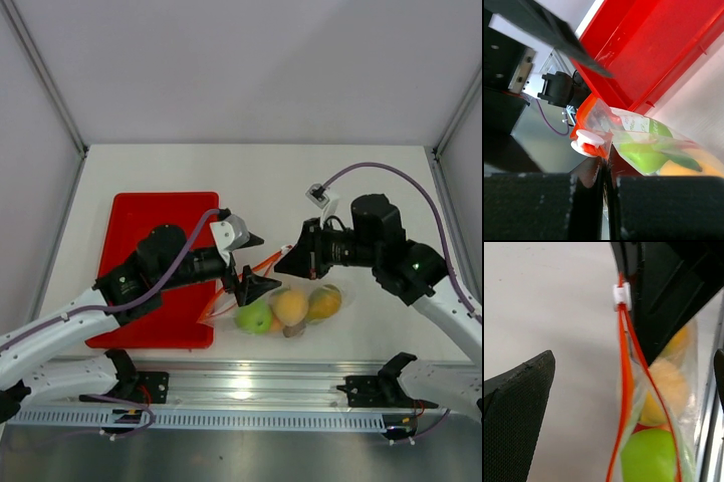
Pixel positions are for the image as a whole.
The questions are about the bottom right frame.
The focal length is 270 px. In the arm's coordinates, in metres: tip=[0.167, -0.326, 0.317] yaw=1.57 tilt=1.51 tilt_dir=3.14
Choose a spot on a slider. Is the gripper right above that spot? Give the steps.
Slider: pixel (623, 298)
Spot straight below the gripper: (632, 378)
Error right in the picture ≈ -0.006 m
Error up in the picture ≈ 0.028 m
Picture right, in the arm's axes = (cos(yaw), sin(yaw)) = (cos(1.57), sin(1.57)) = (0.001, 1.000)
Picture up, in the arm's axes = (-sin(yaw), cos(yaw)) = (-1.000, 0.001)
Move = error right · picture right + error up · picture up = -0.006 · (0.001, 1.000) + 0.028 · (-1.000, 0.001) = (-0.028, -0.006) m
Goal = tip + move = (0.167, -0.326) + (-0.028, -0.006) = (0.139, -0.332) m
Distance to move = √((-0.028)² + (-0.006)²) = 0.029 m
Lined up (within 0.02 m)? 0.029 ≥ 0.02, so no
